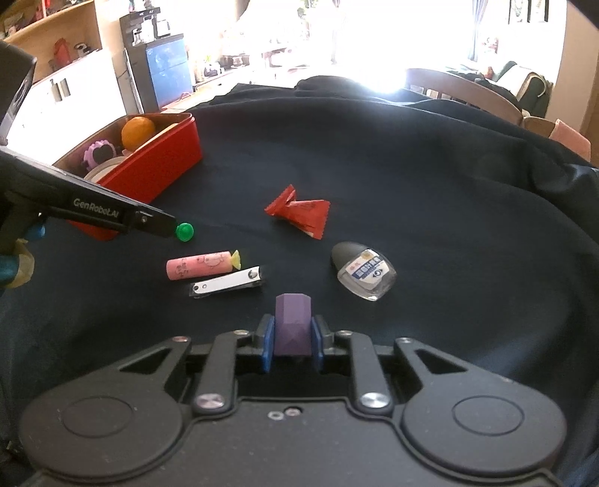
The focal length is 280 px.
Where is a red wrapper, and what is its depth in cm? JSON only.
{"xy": [306, 215], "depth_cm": 23.7}
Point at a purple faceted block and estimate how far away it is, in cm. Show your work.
Position in the image: (294, 308)
Opposite edges: (292, 355), (293, 293)
Size in pixels = √((293 − 292)² + (355 − 293)²) = 62 px
Actual size ≈ 3.2 cm
Depth = focal length × actual size / size in pixels = 280 × 3.2 / 62 = 14.5 cm
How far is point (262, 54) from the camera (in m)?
2.86
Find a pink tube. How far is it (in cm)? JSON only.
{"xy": [221, 262], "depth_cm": 20.9}
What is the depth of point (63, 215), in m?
0.10
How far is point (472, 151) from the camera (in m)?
0.28
